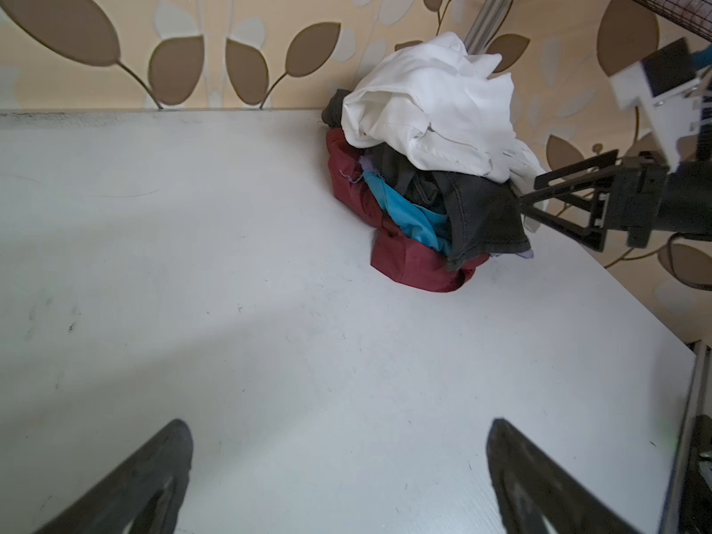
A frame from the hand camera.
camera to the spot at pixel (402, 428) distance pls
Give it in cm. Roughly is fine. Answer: About 28 cm.
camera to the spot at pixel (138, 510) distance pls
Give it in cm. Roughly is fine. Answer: About 7 cm.
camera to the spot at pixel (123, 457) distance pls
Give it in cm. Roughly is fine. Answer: About 19 cm.
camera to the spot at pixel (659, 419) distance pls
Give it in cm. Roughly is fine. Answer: About 42 cm.
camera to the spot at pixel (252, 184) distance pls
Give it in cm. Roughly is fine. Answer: About 39 cm.
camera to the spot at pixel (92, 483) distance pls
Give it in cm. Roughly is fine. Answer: About 18 cm.
